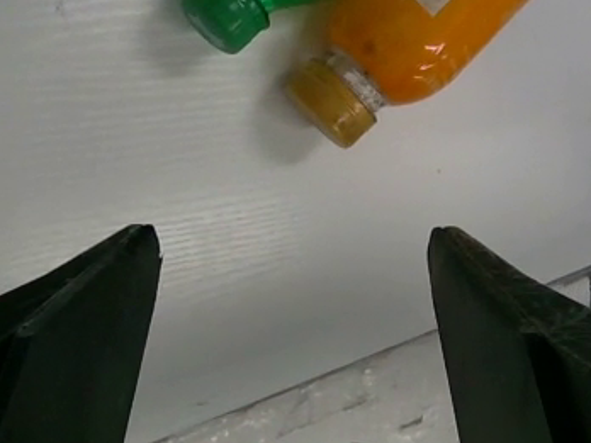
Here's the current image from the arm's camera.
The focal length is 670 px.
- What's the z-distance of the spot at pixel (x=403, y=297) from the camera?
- The camera is separated from the spot at pixel (x=403, y=297) by 37.3 centimetres.
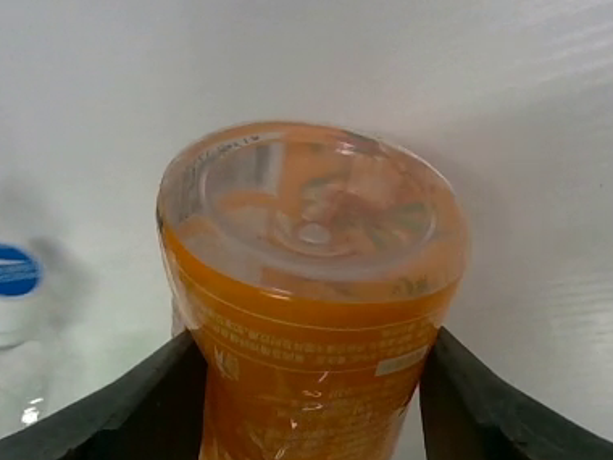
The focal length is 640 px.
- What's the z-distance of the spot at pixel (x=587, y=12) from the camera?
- The camera is separated from the spot at pixel (x=587, y=12) by 15.8 centimetres.
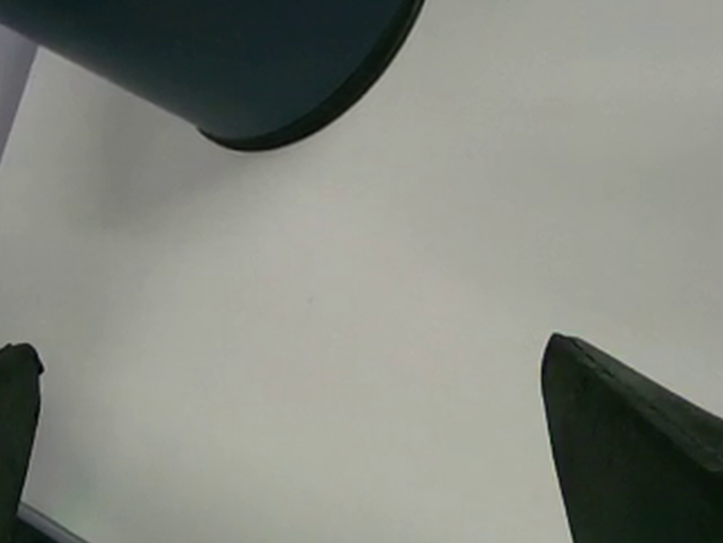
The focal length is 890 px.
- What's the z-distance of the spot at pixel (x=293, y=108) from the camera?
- The camera is separated from the spot at pixel (x=293, y=108) by 53.9 centimetres.
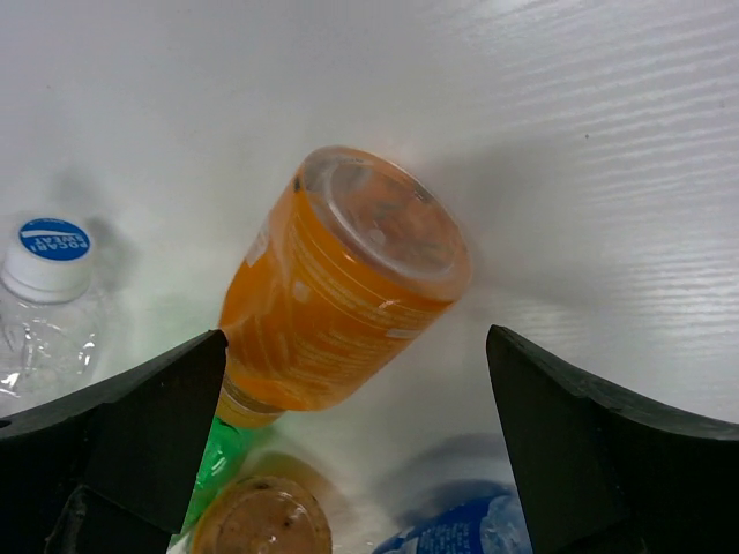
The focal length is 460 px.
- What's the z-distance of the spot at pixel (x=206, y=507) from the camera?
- The camera is separated from the spot at pixel (x=206, y=507) by 20.3 centimetres.
